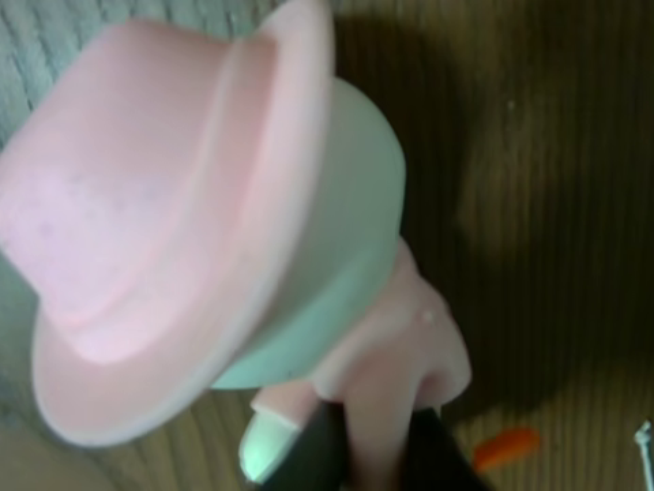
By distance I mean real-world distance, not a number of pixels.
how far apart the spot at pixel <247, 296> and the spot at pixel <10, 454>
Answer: My estimate is 12.8cm.
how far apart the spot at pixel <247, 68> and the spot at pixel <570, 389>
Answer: My estimate is 11.5cm.
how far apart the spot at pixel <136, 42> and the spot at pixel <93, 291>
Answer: My estimate is 3.8cm.
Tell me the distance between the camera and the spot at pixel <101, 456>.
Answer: Roughly 13.8cm from the viewpoint.
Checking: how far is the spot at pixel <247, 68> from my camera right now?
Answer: I'd say 6.7cm.
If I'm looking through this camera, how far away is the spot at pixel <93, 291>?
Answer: 7.0cm or so.
